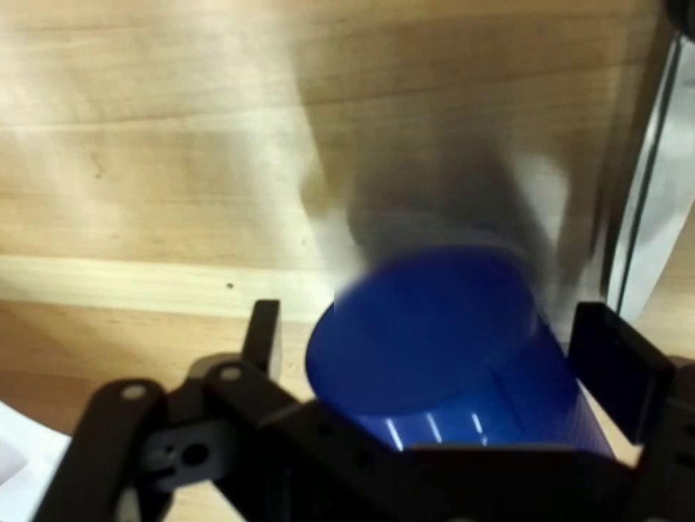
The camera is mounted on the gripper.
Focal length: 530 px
(1) Which is further into the scene, the glossy blue cylinder at (445, 355) or point (363, 205)? Return JSON.
Solution: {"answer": "point (363, 205)"}
(2) Point (21, 354) and point (546, 298): which is further from the camera? Return JSON.
Solution: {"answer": "point (21, 354)"}
(3) Could you tell me how far apart point (363, 205) and the glossy blue cylinder at (445, 355) really are in inches? Round it. Return JSON.
Solution: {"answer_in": 2}
(4) How far is point (30, 191) from where the picture was taken in inches? Round it. Return JSON.
Solution: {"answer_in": 7}
